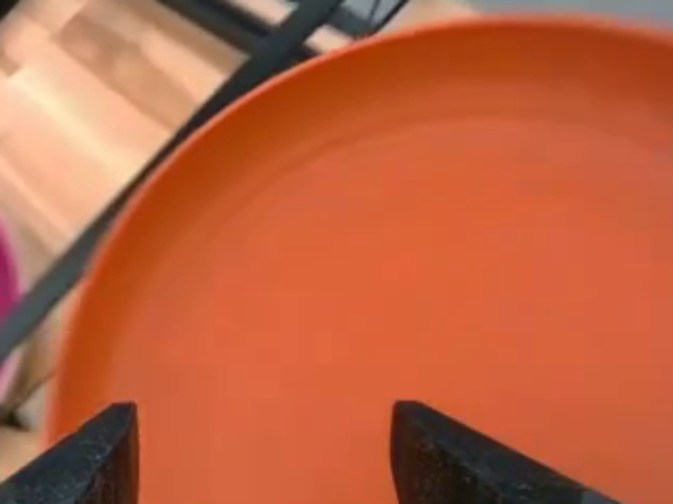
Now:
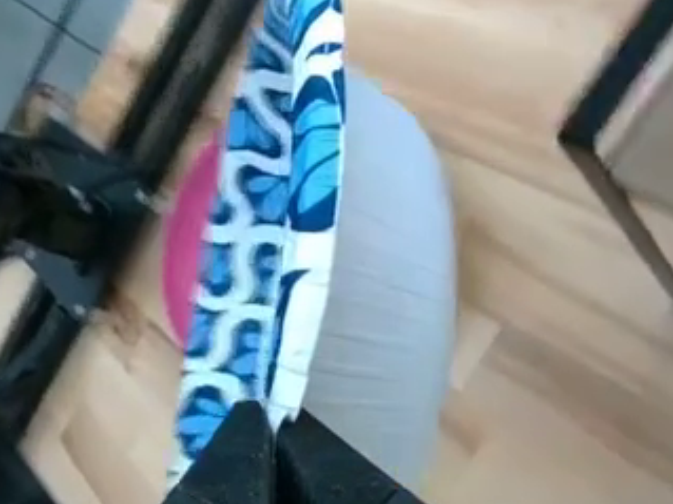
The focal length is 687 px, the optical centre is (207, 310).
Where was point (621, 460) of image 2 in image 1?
out of view
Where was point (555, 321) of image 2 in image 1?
hidden
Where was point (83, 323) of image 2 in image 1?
out of view
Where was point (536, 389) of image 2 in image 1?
out of view
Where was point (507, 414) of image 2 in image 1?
out of view
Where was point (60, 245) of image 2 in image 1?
out of view
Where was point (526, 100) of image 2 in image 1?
hidden
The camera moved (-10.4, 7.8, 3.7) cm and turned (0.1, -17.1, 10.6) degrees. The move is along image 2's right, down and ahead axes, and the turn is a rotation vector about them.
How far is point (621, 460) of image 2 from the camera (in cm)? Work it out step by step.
Same point in image 1: out of view, so can't triangulate
Estimated depth ≈ 30.3 cm
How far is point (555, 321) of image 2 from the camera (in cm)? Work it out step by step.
Same point in image 1: hidden, so can't triangulate
Estimated depth ≈ 33.6 cm
